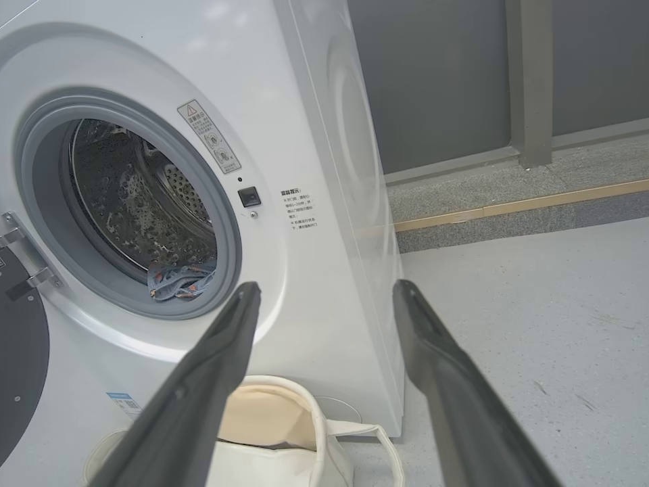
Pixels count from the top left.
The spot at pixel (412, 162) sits 1.48 meters from the camera.
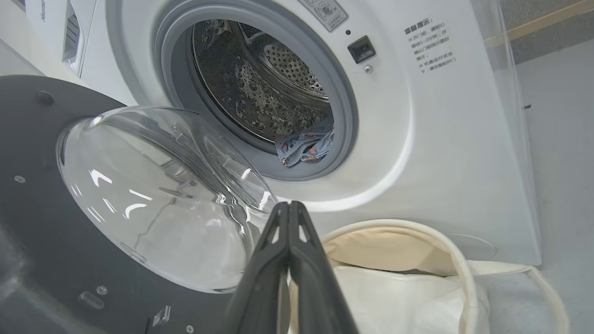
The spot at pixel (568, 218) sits 0.50 meters from the camera.
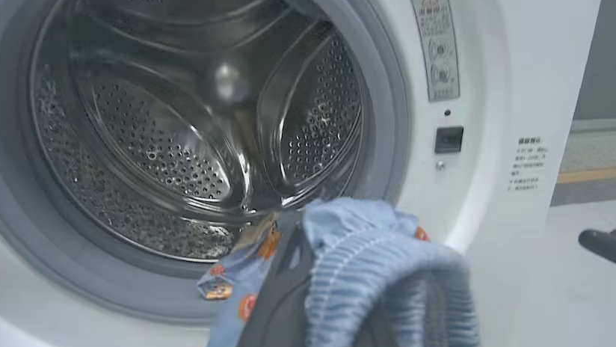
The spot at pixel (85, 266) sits 0.35 meters from the camera.
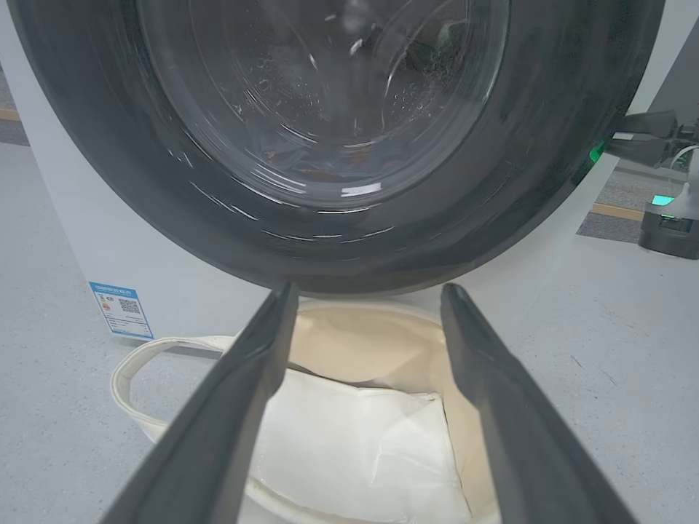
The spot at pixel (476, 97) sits 0.33 meters from the camera.
